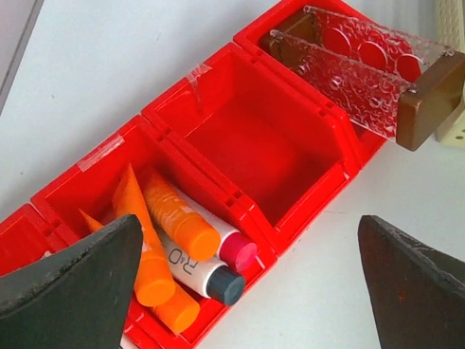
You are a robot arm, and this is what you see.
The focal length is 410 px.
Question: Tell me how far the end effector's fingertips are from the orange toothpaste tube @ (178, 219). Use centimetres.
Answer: approx. 18.8 cm

